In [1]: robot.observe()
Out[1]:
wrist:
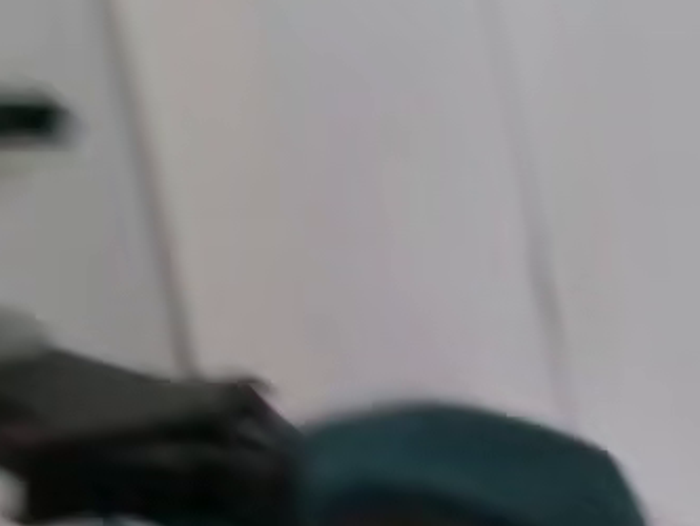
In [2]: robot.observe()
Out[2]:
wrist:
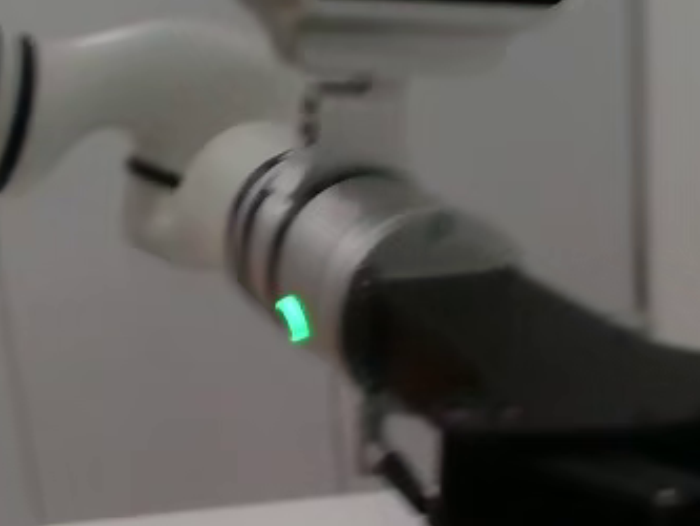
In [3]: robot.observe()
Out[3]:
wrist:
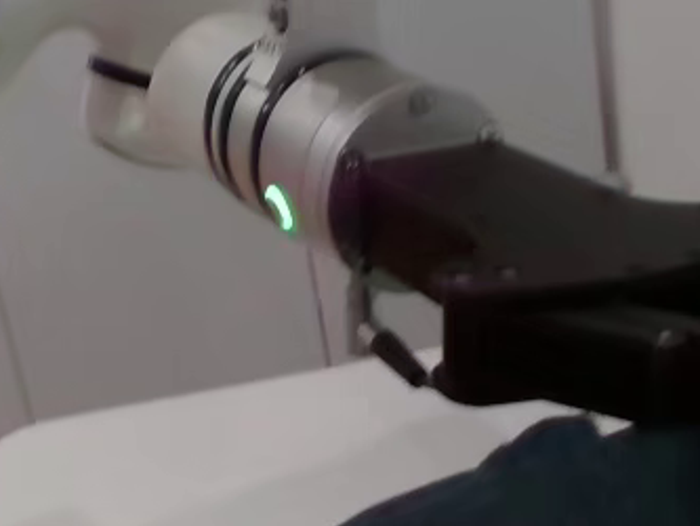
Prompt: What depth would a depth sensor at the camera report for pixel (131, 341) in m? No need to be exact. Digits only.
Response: 1.61

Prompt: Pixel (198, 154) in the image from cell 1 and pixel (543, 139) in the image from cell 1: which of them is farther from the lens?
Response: pixel (198, 154) in the image from cell 1

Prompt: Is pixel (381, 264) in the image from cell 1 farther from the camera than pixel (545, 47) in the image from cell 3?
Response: No.

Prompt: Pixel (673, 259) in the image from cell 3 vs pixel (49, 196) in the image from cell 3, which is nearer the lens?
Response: pixel (673, 259) in the image from cell 3

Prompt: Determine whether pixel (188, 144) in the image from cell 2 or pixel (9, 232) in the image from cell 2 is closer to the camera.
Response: pixel (188, 144) in the image from cell 2

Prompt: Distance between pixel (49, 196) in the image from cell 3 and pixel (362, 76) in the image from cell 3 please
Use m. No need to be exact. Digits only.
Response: 1.22

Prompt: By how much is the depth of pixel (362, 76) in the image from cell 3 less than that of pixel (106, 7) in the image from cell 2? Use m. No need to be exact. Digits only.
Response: 1.06

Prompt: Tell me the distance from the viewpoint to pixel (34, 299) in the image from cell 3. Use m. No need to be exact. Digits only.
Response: 1.59

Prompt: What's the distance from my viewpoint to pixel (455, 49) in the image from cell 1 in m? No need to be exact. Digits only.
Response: 0.82

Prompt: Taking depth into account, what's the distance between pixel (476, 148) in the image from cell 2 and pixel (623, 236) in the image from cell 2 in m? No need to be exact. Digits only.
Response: 0.21

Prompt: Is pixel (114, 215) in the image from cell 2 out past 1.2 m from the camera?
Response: Yes.

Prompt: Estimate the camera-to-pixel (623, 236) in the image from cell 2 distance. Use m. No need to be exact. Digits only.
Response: 1.48

